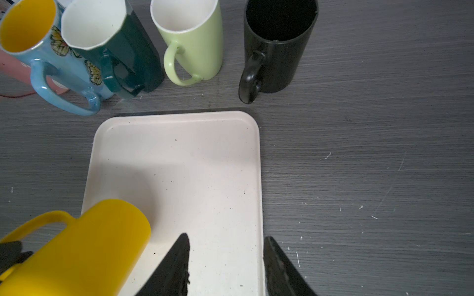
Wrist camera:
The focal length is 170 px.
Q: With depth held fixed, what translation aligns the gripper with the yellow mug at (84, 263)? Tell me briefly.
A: That's 12.1 centimetres left and 6.0 centimetres down.
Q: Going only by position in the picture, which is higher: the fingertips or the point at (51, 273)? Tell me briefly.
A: The fingertips are higher in the picture.
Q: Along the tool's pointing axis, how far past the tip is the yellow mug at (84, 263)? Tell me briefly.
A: 2.6 centimetres more.
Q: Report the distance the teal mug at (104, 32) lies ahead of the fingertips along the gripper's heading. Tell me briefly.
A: About 21.5 centimetres along the axis.
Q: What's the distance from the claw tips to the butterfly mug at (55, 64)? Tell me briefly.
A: Around 29.2 centimetres, I'd say.
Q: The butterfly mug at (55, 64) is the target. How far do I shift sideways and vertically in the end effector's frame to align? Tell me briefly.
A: The gripper should go 21.6 centimetres left and 8.4 centimetres up.
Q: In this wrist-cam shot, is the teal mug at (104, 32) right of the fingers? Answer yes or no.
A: No.
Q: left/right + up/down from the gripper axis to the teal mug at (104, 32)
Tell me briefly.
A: The gripper should go 16.6 centimetres left and 12.1 centimetres up.
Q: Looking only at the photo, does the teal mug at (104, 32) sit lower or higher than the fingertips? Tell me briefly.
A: In the photo, the teal mug at (104, 32) appears higher than the fingertips.
